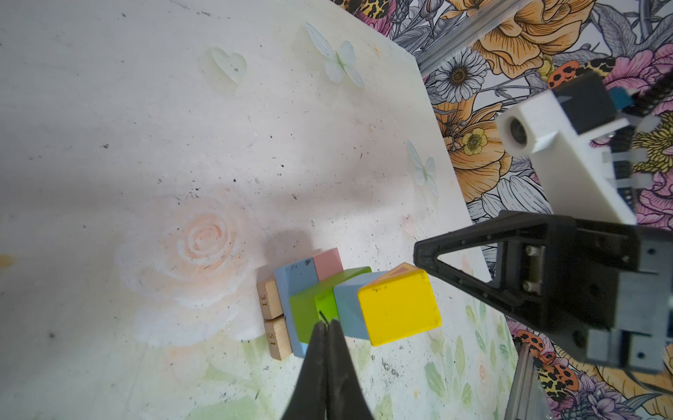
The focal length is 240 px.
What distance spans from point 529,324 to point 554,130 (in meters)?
0.111

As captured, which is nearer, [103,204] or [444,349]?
[103,204]

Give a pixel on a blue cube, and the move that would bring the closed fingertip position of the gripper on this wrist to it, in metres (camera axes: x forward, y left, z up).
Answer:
[346,309], offset (0.049, -0.012, -0.010)

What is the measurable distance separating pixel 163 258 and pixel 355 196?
0.667 feet

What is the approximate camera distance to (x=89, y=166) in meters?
0.139

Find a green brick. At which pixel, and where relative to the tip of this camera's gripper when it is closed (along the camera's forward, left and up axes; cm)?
[313,305], offset (5.3, 0.9, -0.9)

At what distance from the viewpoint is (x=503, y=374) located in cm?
44.2

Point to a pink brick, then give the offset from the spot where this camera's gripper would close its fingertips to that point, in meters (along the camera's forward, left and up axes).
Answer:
(328, 263), offset (0.104, -0.001, 0.003)

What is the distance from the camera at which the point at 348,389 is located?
0.206 ft

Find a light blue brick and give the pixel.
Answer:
(293,280)

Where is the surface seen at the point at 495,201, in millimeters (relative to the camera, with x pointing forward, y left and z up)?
(600, -426, 2)

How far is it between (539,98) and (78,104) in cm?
28.0

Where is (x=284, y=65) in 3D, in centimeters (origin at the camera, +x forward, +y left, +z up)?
(27.3, 5.0, 14.8)

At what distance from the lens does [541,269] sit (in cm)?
14.0

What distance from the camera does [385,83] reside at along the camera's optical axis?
43.9 cm

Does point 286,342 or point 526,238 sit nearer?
point 526,238

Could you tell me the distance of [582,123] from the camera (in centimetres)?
13.9

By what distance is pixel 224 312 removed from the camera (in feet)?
0.540

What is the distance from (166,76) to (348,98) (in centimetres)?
22.7

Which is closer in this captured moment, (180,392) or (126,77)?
(180,392)

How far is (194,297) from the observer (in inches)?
6.10
